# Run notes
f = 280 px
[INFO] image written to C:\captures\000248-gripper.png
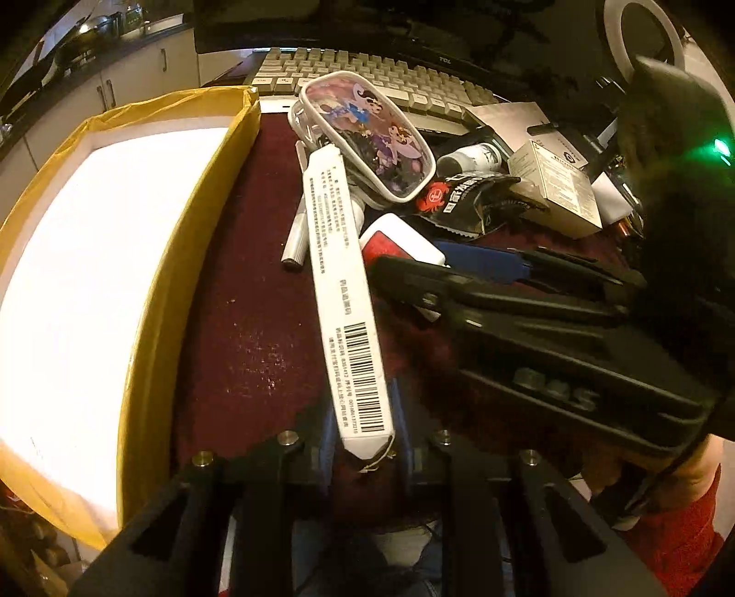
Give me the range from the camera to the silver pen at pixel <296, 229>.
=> Roughly 149 millimetres.
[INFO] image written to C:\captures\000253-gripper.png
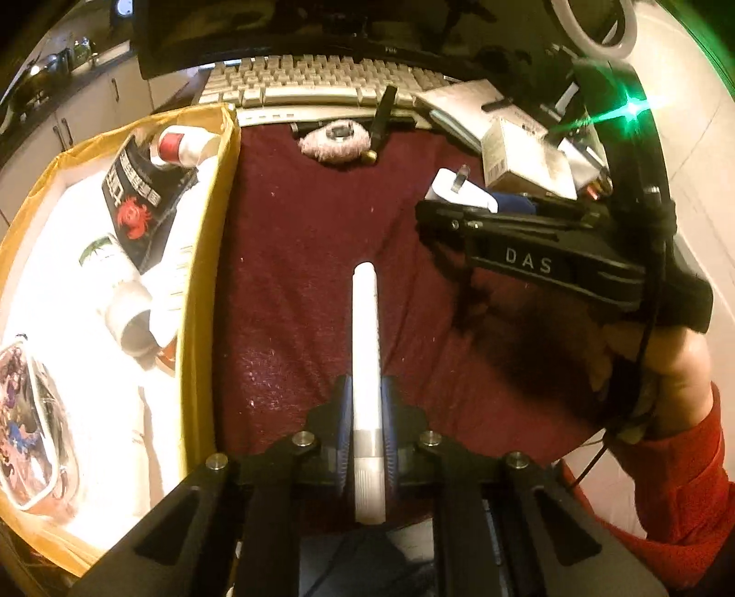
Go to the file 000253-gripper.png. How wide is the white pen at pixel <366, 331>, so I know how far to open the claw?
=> Roughly 11 millimetres.
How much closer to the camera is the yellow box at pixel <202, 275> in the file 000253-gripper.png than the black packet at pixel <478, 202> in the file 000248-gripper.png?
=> 54 millimetres.
